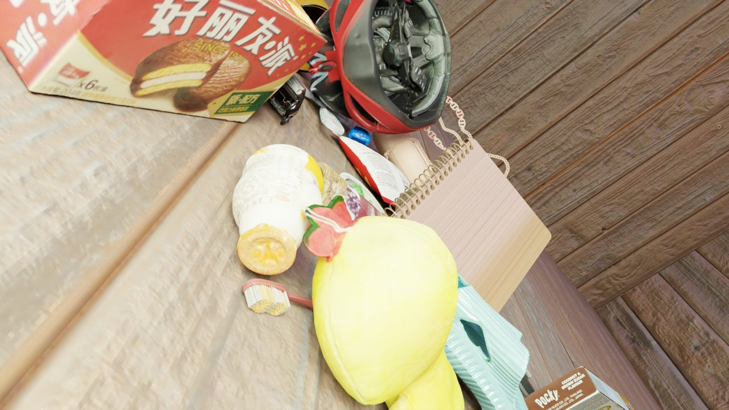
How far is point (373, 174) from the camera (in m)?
0.71
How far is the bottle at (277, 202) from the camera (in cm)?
36.4
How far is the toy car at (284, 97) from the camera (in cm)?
56.1
